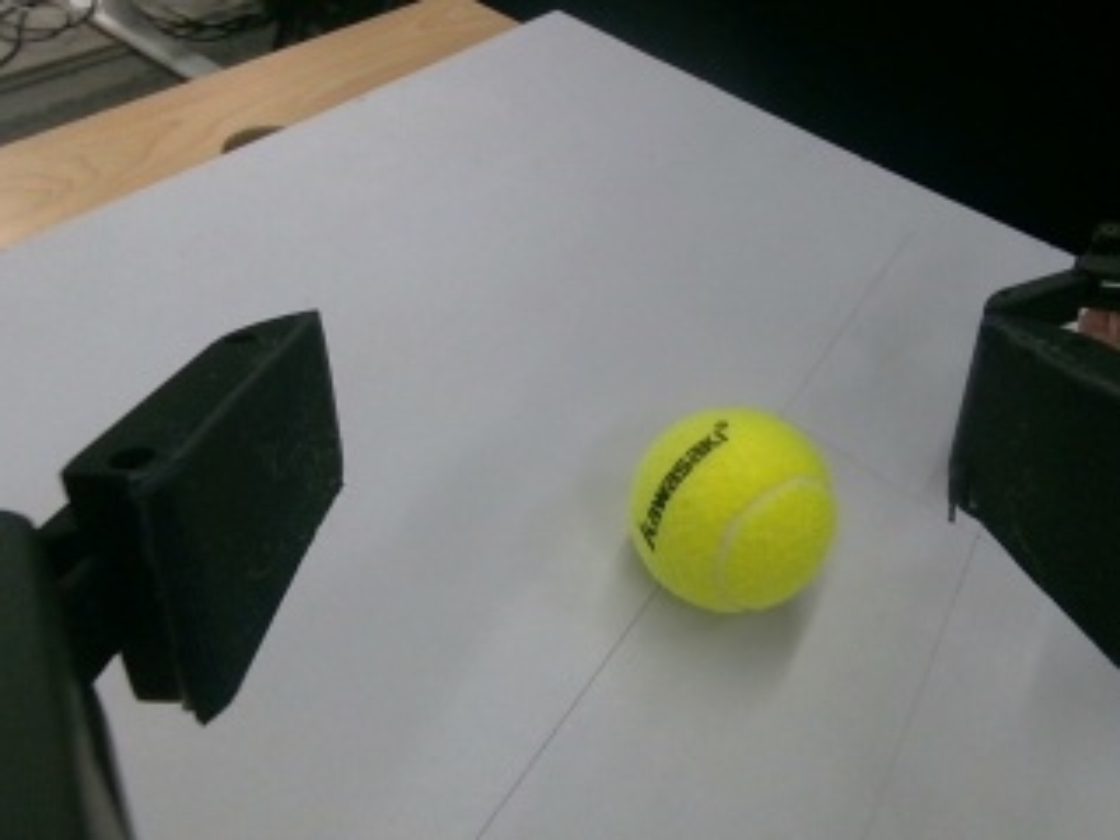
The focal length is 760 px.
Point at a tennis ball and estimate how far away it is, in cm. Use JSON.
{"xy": [729, 498], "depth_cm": 22.3}
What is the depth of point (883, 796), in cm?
23.5
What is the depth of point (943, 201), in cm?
48.2
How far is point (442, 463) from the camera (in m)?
0.284
